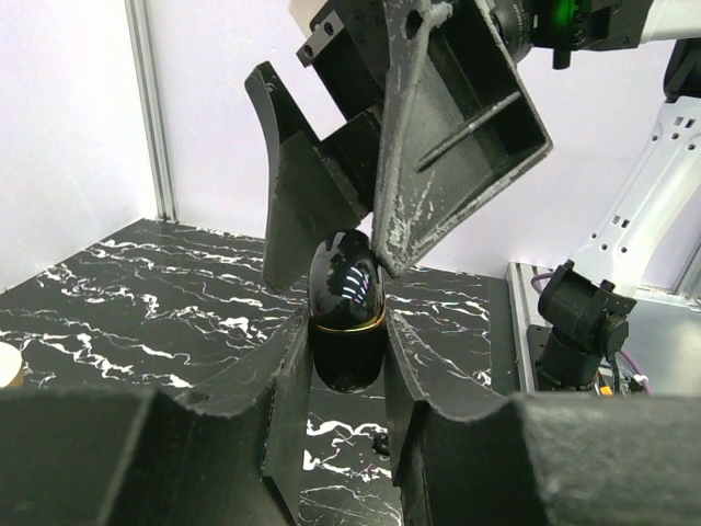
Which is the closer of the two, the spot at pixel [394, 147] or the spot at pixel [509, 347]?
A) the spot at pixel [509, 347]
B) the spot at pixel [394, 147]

B) the spot at pixel [394, 147]

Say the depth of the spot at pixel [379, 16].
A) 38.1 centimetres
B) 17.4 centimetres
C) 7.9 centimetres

B) 17.4 centimetres

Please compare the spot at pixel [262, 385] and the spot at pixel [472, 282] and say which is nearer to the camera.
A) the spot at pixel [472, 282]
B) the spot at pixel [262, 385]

B) the spot at pixel [262, 385]

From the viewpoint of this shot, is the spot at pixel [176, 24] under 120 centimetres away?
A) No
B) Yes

B) Yes

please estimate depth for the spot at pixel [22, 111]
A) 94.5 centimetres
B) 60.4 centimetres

B) 60.4 centimetres

